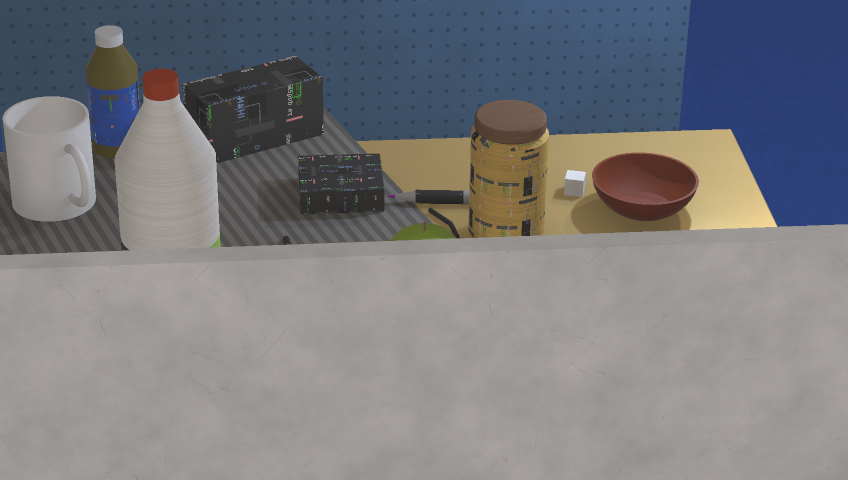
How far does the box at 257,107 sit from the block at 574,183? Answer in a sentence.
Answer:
In the real scene, the block at 574,183 and the box at 257,107 are separated by 36 cm, point to point.
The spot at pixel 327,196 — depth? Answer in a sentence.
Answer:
From the lens, the spot at pixel 327,196 is about 207 cm away.
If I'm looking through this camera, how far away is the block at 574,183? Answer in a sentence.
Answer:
The range from the camera to the block at 574,183 is 211 cm.
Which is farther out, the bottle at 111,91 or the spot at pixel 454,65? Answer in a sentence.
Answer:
Seen from the camera, of the bottle at 111,91 and the spot at pixel 454,65 the further one is the spot at pixel 454,65.
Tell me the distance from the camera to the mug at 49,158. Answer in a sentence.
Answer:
The mug at 49,158 lies at roughly 202 cm from the camera.
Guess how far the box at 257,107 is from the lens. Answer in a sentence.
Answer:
The range from the camera to the box at 257,107 is 217 cm.
